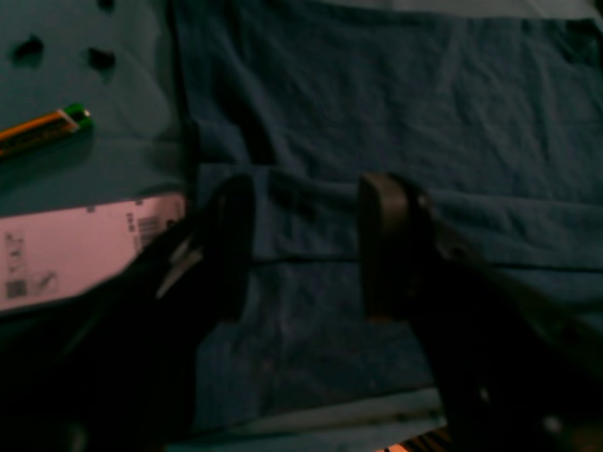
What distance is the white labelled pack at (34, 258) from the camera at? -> 17.0 cm
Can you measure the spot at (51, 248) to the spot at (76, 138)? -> 7.0 cm
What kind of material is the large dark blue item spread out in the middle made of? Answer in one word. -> Fabric
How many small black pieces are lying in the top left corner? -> There are two small black pieces there.
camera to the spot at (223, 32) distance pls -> 23.4 cm
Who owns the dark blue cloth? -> Can't tell from the photo.
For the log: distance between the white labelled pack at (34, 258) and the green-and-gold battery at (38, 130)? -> 7.2 cm
